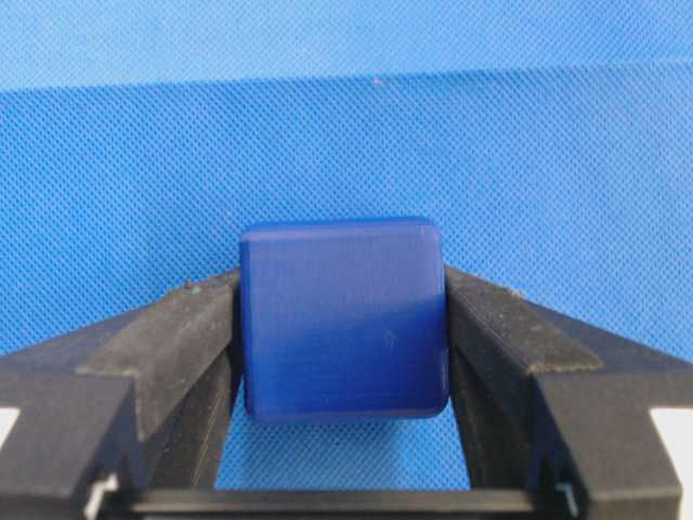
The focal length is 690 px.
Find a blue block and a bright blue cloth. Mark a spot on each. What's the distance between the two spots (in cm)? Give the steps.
Blue block: pixel (342, 317), depth: about 13.8 cm
Bright blue cloth: pixel (541, 164), depth: about 18.1 cm
Difference in the image plane: about 6.4 cm
Depth difference = 18.1 - 13.8 = 4.3 cm
Distance = sqrt(difference in the image plane^2 + depth difference^2) = sqrt(6.4^2 + 4.3^2) = 7.7 cm
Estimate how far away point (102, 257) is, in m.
0.181
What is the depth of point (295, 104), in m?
0.181
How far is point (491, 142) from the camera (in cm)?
18.1
